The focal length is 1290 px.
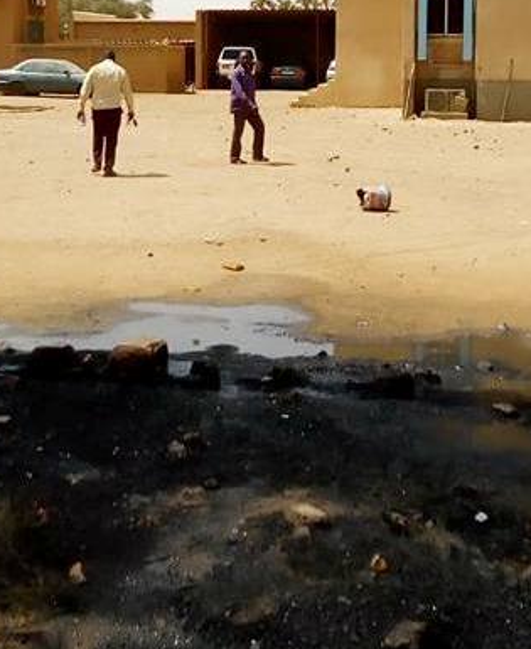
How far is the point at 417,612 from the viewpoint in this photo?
4.39 meters

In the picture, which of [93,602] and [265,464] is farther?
[265,464]

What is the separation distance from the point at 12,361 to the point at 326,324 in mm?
2398

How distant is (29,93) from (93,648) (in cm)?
4331

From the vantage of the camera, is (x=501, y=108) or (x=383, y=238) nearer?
(x=383, y=238)

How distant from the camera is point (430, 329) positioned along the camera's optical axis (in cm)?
900

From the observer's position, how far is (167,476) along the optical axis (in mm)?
5747

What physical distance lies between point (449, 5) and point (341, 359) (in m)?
30.6

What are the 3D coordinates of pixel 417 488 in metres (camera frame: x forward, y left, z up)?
(5.61, -0.64, -0.68)

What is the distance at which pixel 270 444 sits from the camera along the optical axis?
6182mm

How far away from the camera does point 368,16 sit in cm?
4022

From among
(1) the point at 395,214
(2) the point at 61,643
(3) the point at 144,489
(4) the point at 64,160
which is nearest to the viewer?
(2) the point at 61,643

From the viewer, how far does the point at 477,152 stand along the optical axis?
24.1 meters

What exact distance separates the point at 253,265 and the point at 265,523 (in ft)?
21.1

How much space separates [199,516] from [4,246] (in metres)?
7.47

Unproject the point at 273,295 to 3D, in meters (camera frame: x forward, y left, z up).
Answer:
(10.18, -0.07, 0.23)

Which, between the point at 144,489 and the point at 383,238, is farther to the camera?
the point at 383,238

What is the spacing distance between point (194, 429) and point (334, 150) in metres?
17.8

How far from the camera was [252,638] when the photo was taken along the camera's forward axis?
4.22m

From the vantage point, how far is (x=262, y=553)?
16.0 ft

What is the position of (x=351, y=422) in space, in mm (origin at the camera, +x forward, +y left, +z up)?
(6585, -428, -480)

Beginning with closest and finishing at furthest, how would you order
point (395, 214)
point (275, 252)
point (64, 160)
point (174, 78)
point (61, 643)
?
point (61, 643) < point (275, 252) < point (395, 214) < point (64, 160) < point (174, 78)

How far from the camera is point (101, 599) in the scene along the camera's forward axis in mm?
4497
